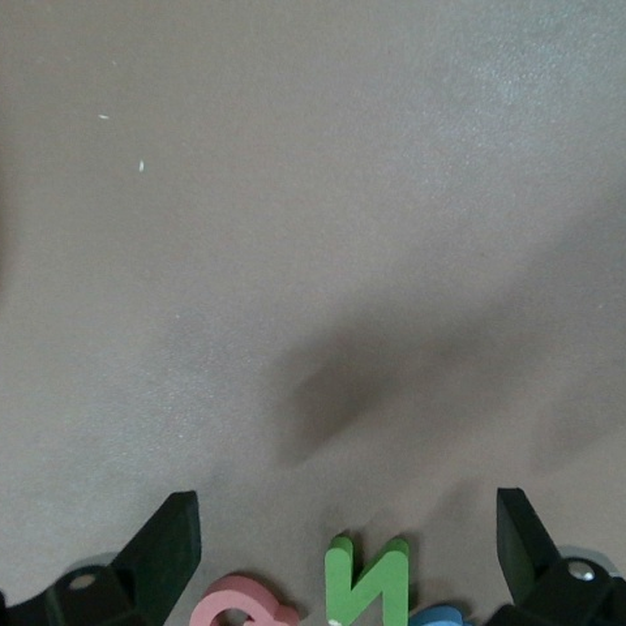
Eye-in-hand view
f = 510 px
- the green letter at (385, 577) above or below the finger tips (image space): below
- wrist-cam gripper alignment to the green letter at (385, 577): 12mm to the right, 36mm down
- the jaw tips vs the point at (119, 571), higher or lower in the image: higher
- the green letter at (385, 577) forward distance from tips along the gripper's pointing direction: 12mm
